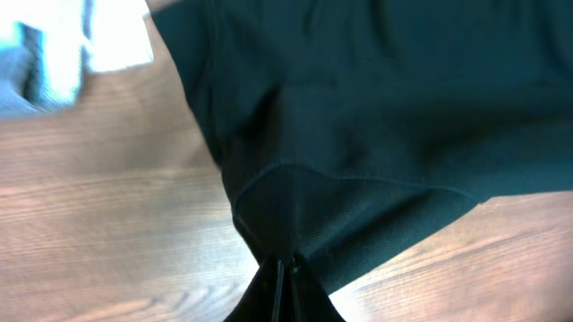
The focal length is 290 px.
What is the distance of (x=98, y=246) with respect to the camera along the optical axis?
1.087 feet

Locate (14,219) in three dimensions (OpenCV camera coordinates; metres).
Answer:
(-0.294, 0.063, 0.311)

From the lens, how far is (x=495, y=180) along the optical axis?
350 mm

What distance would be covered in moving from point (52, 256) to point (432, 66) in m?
0.488

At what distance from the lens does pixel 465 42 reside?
1.106ft

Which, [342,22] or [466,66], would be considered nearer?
[342,22]

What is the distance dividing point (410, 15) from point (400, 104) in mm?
98

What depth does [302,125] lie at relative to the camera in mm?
325

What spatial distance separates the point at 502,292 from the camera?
1.463 feet

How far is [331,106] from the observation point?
0.333 metres

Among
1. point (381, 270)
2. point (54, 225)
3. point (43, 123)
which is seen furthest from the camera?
point (381, 270)

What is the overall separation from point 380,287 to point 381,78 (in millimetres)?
284

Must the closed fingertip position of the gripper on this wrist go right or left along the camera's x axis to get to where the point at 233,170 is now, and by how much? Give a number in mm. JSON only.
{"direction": "left", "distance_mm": 60}

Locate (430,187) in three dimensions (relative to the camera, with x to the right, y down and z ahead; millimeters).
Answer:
(169, 31, 343)

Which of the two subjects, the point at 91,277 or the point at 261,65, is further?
the point at 91,277

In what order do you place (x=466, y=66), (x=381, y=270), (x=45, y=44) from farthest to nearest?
(x=381, y=270), (x=466, y=66), (x=45, y=44)

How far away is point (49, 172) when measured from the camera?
305 mm

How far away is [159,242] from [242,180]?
0.127m

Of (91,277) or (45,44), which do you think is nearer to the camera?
(45,44)

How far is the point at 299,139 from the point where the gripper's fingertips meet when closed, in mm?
237

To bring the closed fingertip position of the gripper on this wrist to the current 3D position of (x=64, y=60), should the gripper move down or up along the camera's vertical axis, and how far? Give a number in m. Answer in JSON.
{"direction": "up", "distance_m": 0.115}

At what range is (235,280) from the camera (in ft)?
1.211

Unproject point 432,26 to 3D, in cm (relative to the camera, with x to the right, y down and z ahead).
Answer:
(16.6, -15.5, 32.9)

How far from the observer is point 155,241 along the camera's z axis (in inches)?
13.41

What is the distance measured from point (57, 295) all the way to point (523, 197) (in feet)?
2.028

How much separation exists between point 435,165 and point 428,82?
0.098 m

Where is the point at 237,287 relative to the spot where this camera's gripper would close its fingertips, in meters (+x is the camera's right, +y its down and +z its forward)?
(-0.063, 0.128, 0.277)
